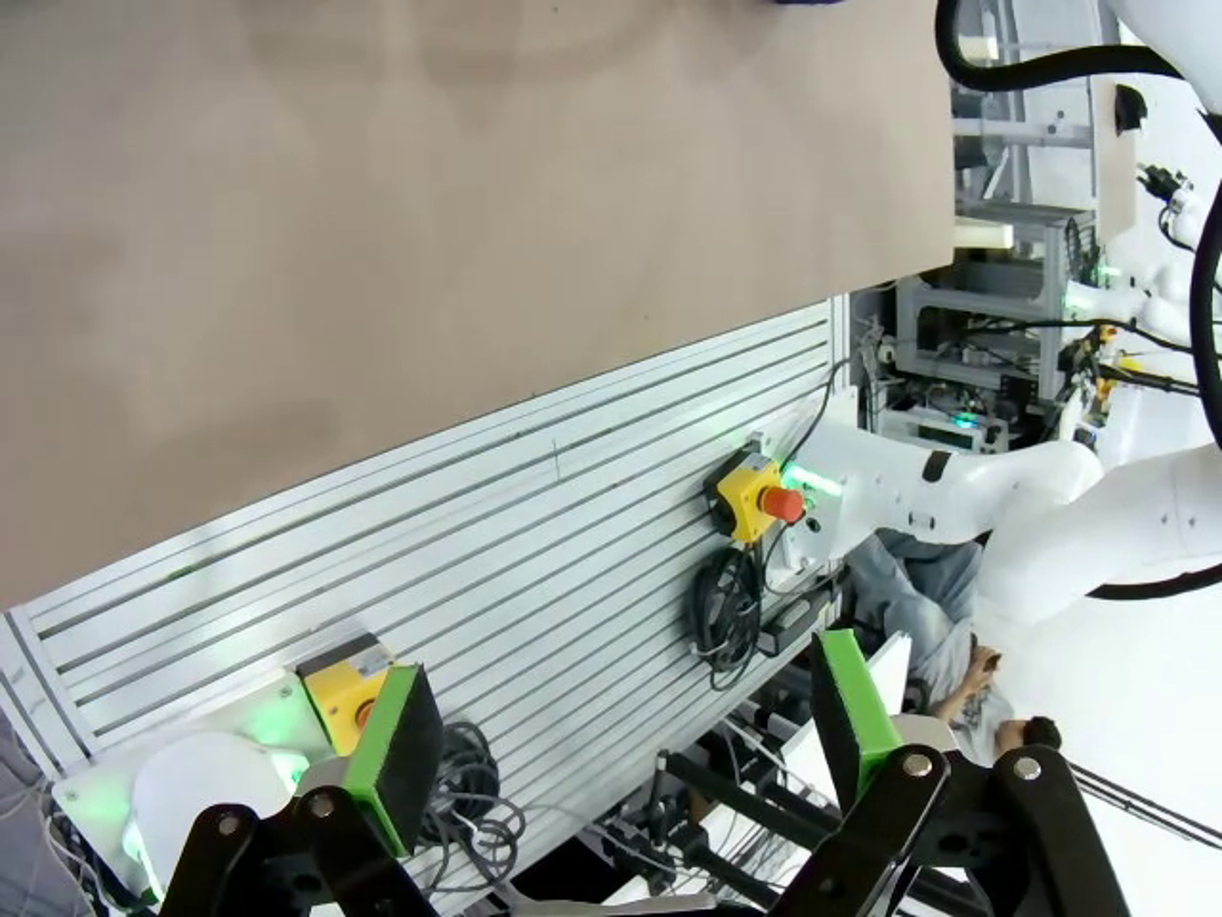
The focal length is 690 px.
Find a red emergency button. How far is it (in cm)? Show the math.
Pixel: (783, 505)
Edge pixels: (760, 493), (803, 511)
Span in pixels = √((803 - 760)² + (511 - 493)²) = 47 px
Actual span ≈ 5.3 cm
Depth = focal length · actual span / span in pixels = 690 · 5.3 / 47 = 77.8 cm
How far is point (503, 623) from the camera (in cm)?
65.4
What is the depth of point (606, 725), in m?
0.80
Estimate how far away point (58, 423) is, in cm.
25.0
